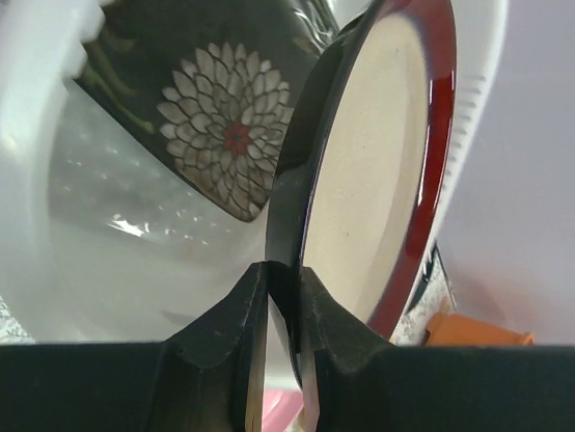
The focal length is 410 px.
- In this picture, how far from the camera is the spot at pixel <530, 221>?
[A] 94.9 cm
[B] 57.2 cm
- [B]
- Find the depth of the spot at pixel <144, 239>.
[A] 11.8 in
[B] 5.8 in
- [A]
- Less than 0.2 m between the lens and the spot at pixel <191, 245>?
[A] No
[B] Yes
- [A]
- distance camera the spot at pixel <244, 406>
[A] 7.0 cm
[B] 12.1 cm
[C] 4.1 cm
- [A]
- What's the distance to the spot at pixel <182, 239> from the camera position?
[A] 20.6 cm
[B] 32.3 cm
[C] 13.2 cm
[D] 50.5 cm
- [B]
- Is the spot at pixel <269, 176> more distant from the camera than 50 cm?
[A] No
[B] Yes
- [A]
